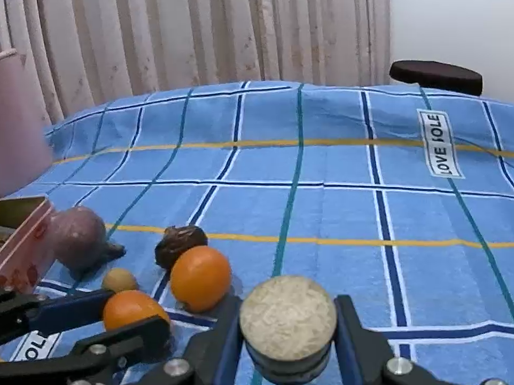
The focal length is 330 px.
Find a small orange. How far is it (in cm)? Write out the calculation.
Position in the image: (201, 275)
Opposite edges: (179, 300), (221, 253)
Apparent size = √((221 − 179)² + (300 − 253)²) = 63 px
Actual size ≈ 3.8 cm
Distance = focal length × actual size / apparent size = 330 × 3.8 / 63 = 19.9 cm
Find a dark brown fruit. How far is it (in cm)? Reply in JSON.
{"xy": [177, 239], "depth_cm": 20.8}
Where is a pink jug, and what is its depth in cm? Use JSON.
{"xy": [11, 159], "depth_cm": 36.5}
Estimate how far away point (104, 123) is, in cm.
43.6
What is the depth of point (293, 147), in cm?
36.2
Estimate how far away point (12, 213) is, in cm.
26.4
